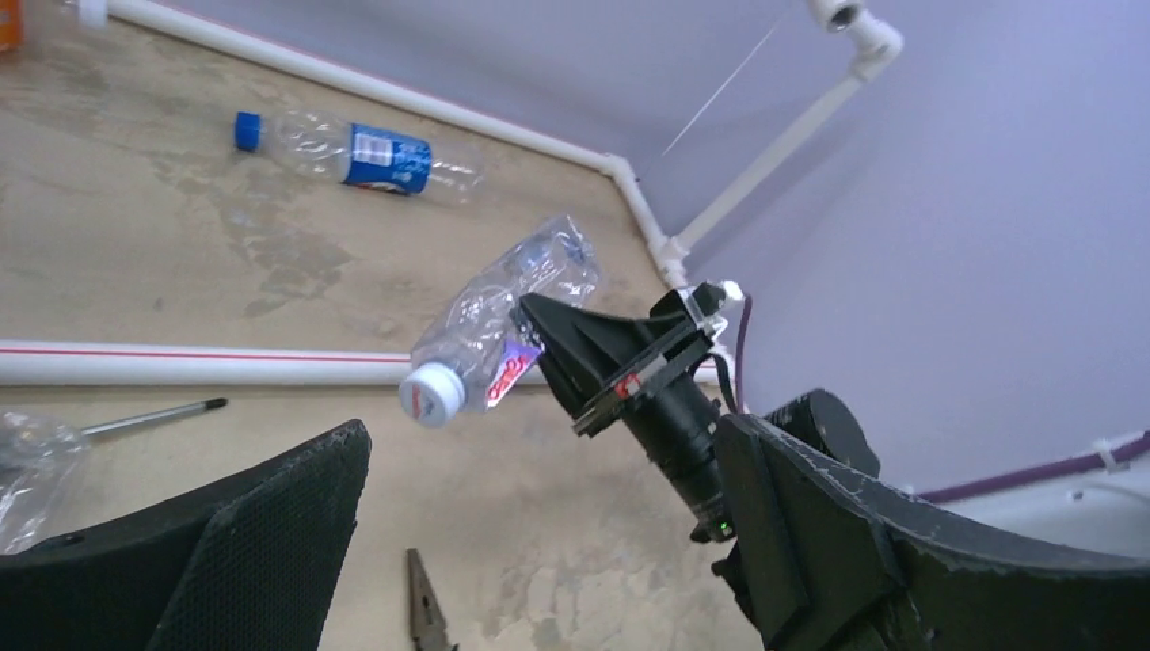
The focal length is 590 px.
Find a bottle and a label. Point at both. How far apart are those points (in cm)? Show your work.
Bottle: at (476, 351), depth: about 33.3 cm
Label: at (389, 168), depth: about 57.0 cm
Difference across the image: about 21.2 cm
Depth difference = 57.0 - 33.3 = 23.7 cm
Distance = sqrt(difference across the image^2 + depth difference^2) = sqrt(21.2^2 + 23.7^2) = 31.8 cm
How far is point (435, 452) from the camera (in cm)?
46.0
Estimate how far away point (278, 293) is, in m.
0.458
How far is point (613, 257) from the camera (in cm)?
78.8
